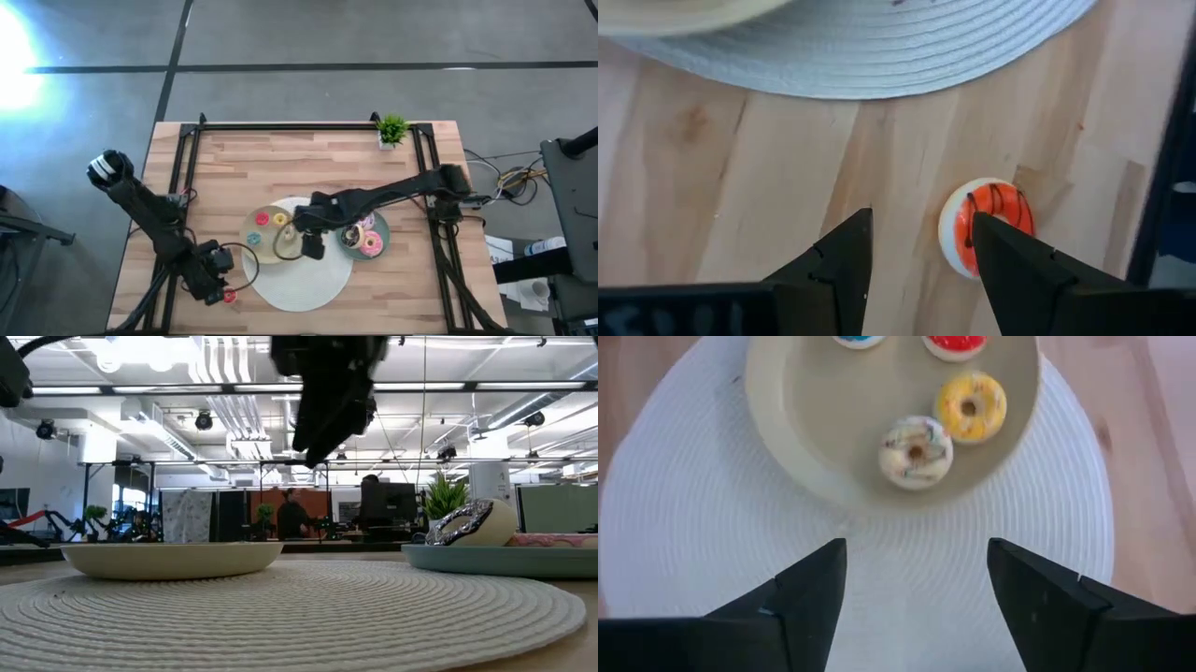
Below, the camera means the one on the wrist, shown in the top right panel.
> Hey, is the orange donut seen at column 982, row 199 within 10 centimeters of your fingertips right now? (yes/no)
Yes
